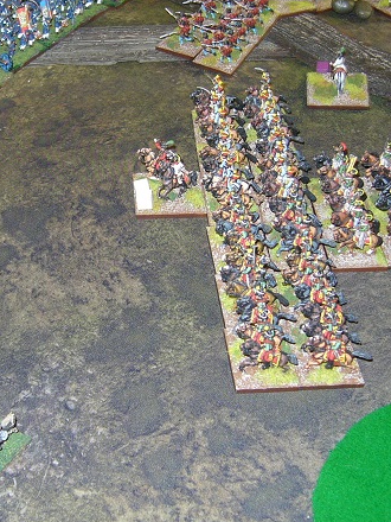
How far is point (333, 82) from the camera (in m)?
0.615
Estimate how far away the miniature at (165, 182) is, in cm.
55.3
